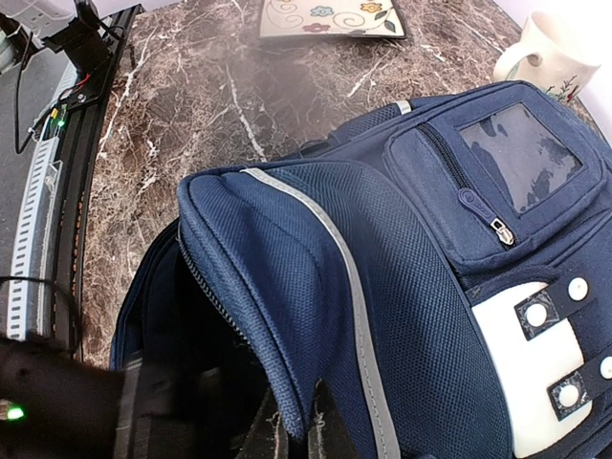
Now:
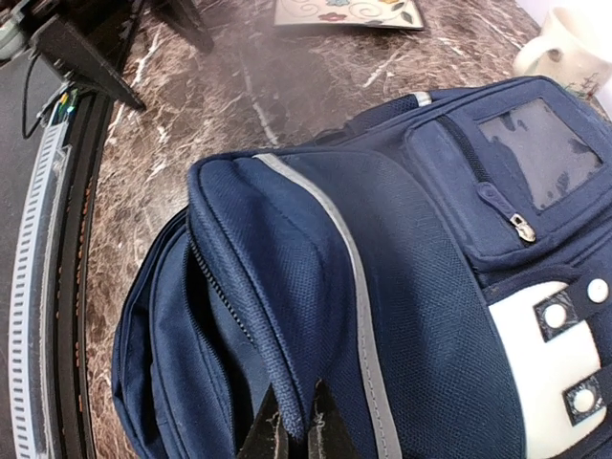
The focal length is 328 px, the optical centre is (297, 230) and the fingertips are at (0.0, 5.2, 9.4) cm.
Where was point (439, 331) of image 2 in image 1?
[428, 331]
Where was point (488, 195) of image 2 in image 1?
[468, 201]
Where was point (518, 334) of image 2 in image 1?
[501, 333]
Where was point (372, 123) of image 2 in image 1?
[355, 133]
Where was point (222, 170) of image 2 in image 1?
[210, 184]
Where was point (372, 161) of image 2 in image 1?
[355, 170]
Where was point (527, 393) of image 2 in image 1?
[513, 390]
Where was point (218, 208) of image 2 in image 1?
[209, 218]
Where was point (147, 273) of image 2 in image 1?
[140, 285]
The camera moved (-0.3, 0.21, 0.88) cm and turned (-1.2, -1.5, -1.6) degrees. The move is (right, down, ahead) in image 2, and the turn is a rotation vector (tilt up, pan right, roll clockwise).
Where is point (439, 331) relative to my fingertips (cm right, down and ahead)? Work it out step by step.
Same point in image 1: (428, 331)
Lens distortion: too large to triangulate
Depth ~ 16.0 cm
Right of the camera ~ 7.7 cm
Down from the camera ~ 5.5 cm
Offset = (right, down, depth) - fingertips = (7.7, 5.5, 16.0) - (0.0, 5.2, 9.4) = (7.7, 0.3, 6.6) cm
Would the fingertips close on that exact spot? no
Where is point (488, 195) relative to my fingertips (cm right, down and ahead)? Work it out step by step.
Same point in image 1: (468, 201)
Lens distortion: too large to triangulate
Depth ~ 18.6 cm
Right of the camera ~ 12.3 cm
Down from the camera ~ -2.2 cm
Offset = (right, down, depth) - fingertips = (12.3, -2.2, 18.6) - (0.0, 5.2, 9.4) = (12.3, -7.4, 9.2) cm
Would the fingertips close on that exact spot? no
